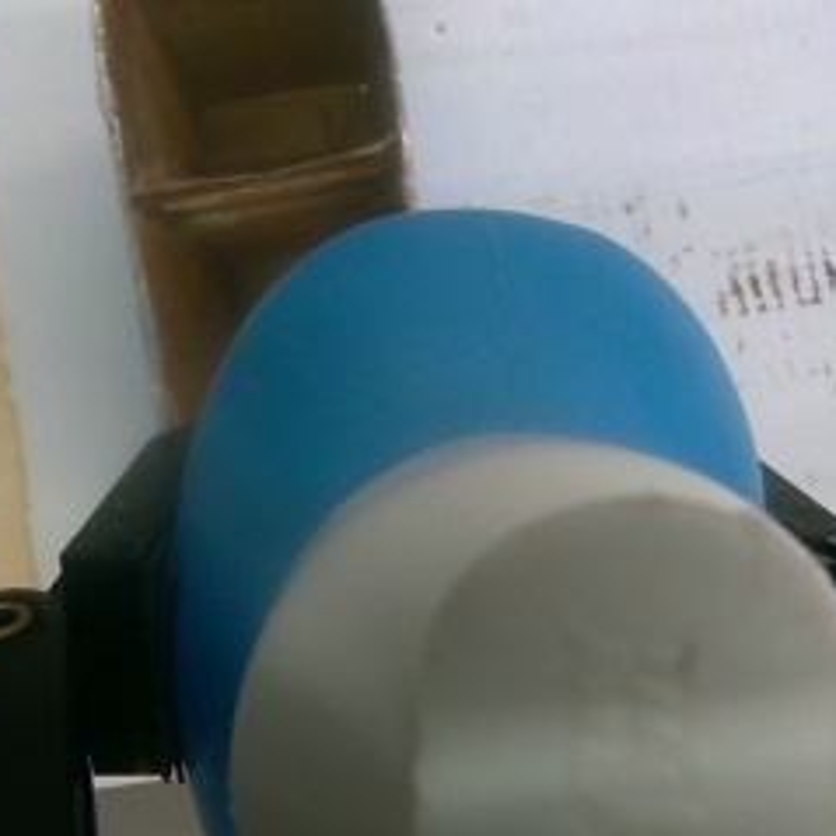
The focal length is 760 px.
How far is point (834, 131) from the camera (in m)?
0.438
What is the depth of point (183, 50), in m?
0.367
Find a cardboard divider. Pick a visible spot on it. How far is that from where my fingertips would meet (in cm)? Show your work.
Where the fingertips would meet: at (425, 470), depth ≈ 11.4 cm
Cardboard divider: at (250, 78), depth ≈ 40.7 cm
Ahead = object depth − fingertip depth = 40.7 − 11.4 = 29.3 cm
Right of the fingertips ≈ -6.9 cm
Down from the fingertips ≈ -19.2 cm
Distance = √(ahead² + right² + down²) = √(29.3² + (-6.9)² + (-19.2)²) = 35.7 cm
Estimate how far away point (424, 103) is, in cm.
43.9
